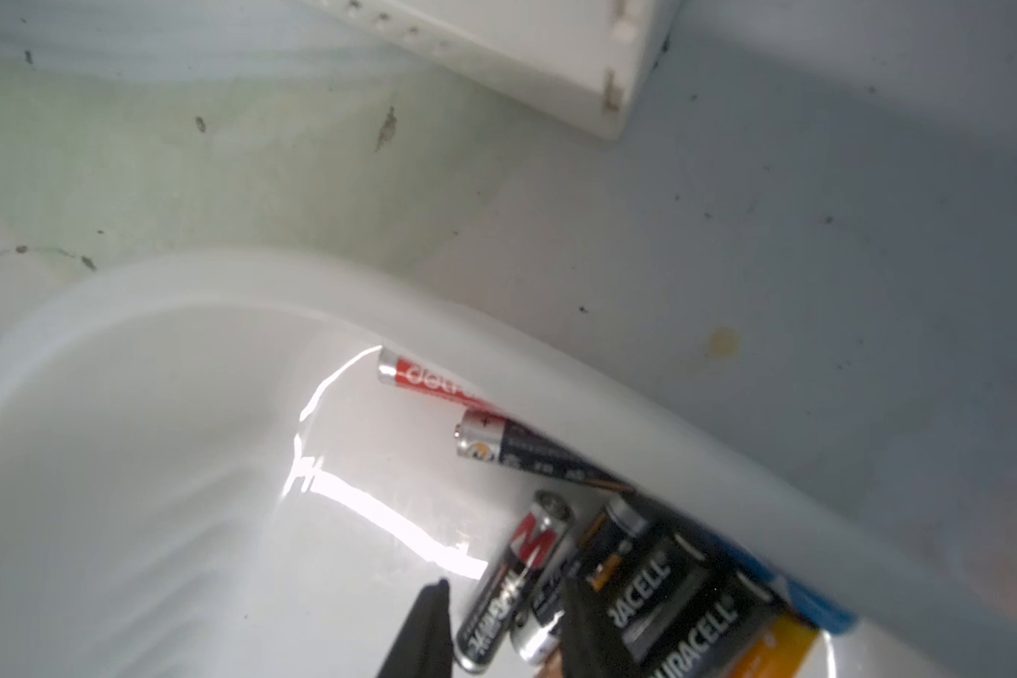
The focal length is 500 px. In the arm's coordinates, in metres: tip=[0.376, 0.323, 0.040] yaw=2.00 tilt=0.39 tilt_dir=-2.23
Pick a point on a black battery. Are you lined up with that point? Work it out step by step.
Black battery: at (534, 544)
Where the gripper would land: (507, 545)
Gap right in the picture ~ 0.005 m
Gap up in the picture ~ 0.002 m
Picture right, in the arm's axes = (cos(yaw), sin(yaw)) = (cos(2.00), sin(2.00)) = (-0.416, 0.909)
Picture up, in the arm's axes = (-sin(yaw), cos(yaw)) = (-0.909, -0.416)
Move = gap right * picture right + gap up * picture up = 0.005 * (-0.416, 0.909) + 0.002 * (-0.909, -0.416) = (-0.004, 0.004) m
New position = tip + move = (0.376, 0.323) + (-0.004, 0.004) = (0.372, 0.327) m
Length of the move = sqrt((-0.004)**2 + 0.004**2) = 0.006 m
Lined up (within 0.02 m)? 0.006 < 0.02, so yes
